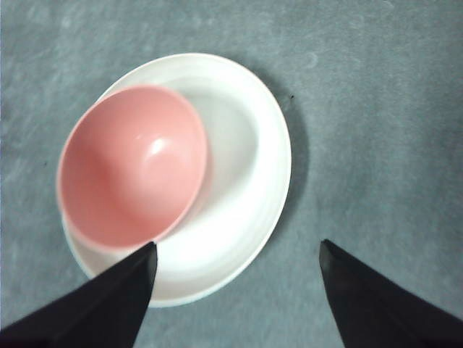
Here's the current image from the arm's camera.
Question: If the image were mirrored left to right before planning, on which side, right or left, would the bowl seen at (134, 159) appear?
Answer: right

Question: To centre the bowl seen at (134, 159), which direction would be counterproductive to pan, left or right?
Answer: right

